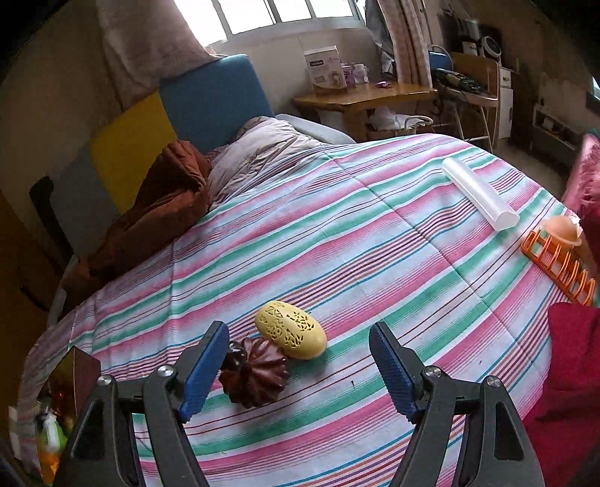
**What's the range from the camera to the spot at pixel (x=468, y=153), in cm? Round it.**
Around 34 cm.

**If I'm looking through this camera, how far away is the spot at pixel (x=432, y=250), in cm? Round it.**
Around 23 cm.

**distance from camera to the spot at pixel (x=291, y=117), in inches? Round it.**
Around 30 in.

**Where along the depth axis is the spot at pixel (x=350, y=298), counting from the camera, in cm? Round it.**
Around 22 cm.

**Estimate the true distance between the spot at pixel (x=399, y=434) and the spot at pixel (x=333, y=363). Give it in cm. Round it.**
Around 9 cm.

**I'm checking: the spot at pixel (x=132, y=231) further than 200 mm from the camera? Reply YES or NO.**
YES.

